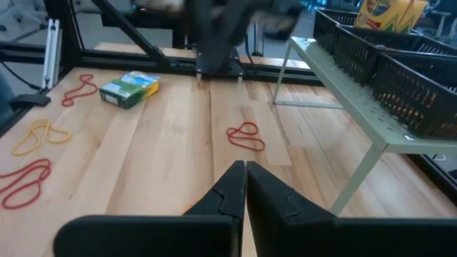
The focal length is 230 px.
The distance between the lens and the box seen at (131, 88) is 18.5 inches.
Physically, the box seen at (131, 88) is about 4.5 inches in length.
